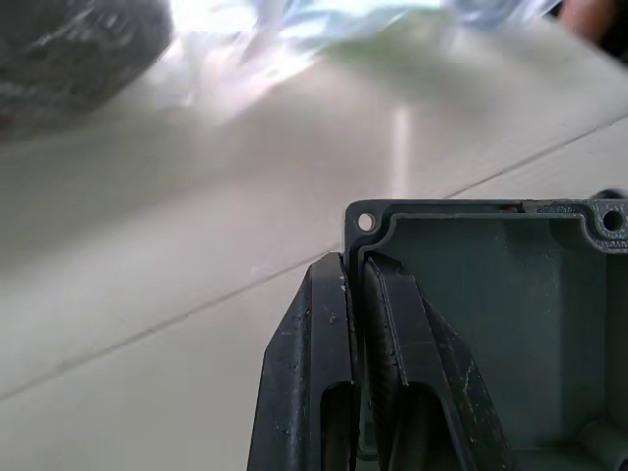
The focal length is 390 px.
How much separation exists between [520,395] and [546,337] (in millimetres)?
17

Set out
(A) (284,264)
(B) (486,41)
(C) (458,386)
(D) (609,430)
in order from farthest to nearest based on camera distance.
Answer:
(B) (486,41), (A) (284,264), (D) (609,430), (C) (458,386)

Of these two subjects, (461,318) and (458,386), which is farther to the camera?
(461,318)

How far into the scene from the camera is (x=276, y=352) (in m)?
0.063

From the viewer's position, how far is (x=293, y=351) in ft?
0.206

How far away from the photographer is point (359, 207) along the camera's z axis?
0.302ft

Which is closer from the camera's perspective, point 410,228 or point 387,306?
point 387,306

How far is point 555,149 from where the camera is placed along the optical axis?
0.377m

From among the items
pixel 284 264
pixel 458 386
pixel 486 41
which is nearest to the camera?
pixel 458 386

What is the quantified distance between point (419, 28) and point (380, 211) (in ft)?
1.237

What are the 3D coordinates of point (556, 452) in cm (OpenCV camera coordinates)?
(6.3, 5.7, 9.9)

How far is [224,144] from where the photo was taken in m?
0.320

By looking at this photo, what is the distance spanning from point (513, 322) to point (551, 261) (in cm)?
1.9

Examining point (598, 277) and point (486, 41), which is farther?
point (486, 41)

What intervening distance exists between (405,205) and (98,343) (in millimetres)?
194

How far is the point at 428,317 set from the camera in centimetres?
6.8

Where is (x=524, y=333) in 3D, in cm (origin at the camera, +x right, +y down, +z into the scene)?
(5.4, 2.6, 9.9)

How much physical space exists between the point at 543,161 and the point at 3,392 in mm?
435

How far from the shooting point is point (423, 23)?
15.51 inches

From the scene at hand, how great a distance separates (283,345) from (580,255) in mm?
85

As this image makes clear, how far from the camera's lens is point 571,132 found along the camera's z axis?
1.268 feet

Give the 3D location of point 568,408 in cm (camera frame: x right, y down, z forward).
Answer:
(6.6, 4.6, 10.0)

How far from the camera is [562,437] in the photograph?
10.0cm
